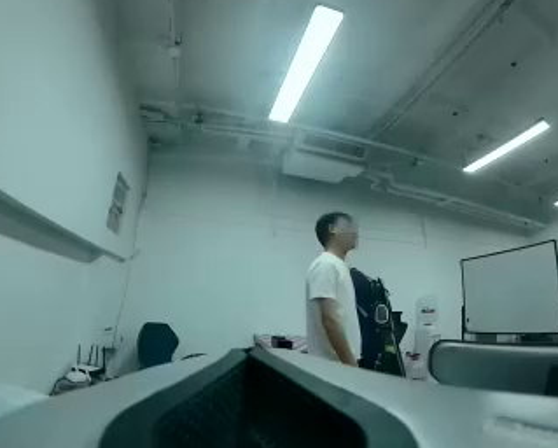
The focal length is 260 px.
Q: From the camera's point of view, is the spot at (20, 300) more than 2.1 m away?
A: No.
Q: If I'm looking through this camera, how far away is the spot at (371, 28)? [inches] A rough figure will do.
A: 80 in.
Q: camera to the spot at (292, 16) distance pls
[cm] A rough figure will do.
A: 190 cm.
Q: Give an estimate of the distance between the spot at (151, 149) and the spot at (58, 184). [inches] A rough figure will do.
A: 88 in.
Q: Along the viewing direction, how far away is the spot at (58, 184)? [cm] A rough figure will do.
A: 124 cm.
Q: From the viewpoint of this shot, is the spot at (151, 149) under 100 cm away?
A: No.
